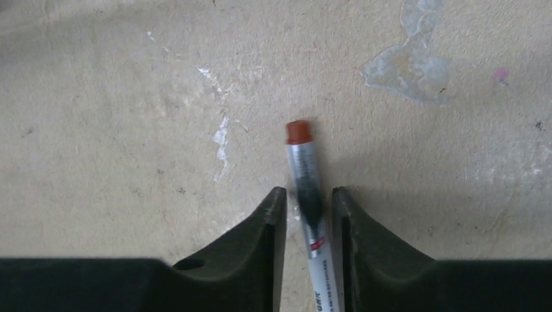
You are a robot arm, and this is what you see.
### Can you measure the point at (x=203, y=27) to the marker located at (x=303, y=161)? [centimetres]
6.6 cm

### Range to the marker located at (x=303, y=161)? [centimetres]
14.5 cm

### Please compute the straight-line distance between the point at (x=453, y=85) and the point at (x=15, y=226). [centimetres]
23.5 cm

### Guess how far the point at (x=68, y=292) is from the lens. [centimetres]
3.5 cm

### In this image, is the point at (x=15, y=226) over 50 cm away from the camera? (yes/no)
No

